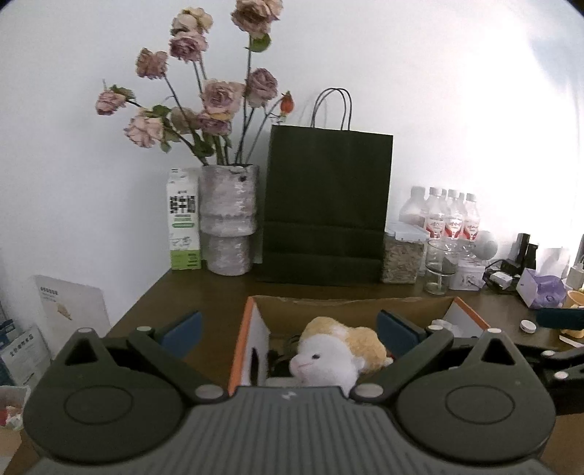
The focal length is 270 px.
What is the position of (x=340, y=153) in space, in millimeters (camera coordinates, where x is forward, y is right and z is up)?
(522, 102, 183)

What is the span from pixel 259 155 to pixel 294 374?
1.694ft

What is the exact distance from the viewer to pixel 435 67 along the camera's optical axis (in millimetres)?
534

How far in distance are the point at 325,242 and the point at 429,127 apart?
41.3cm

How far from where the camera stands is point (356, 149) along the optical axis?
20.27 inches

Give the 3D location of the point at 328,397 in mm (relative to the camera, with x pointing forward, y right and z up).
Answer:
(56, 9, -36)

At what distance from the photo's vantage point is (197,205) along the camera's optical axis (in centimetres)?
57.7

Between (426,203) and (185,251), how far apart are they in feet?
1.981

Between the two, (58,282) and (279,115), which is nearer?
(279,115)

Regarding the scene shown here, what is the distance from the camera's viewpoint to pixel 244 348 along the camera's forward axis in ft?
0.876

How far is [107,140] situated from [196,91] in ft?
1.017

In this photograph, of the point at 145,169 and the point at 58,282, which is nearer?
the point at 145,169

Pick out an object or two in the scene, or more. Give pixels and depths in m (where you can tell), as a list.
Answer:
- glass (438,270)
- grain jar (403,256): 0.574 m
- milk carton (183,227): 0.584 m
- black paper bag (327,208): 0.548 m
- open cardboard box (350,303): 0.380 m

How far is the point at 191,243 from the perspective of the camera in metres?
0.599

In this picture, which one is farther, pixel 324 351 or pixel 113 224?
pixel 113 224

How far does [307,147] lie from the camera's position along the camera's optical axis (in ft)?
1.720

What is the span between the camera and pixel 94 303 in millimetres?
774

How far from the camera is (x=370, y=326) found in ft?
1.284
